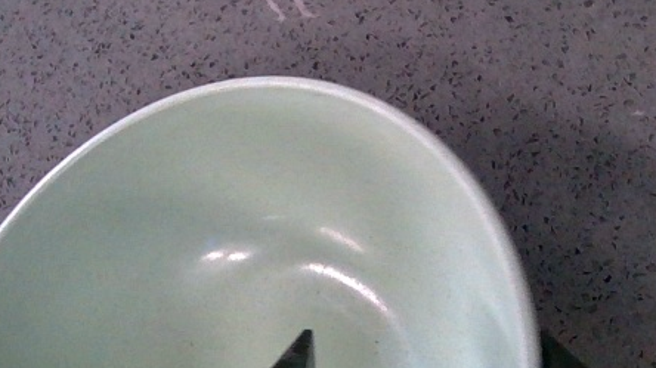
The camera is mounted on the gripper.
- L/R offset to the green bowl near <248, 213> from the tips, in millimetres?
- Left by 38 mm
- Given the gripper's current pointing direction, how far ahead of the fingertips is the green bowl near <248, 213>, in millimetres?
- Around 58 mm
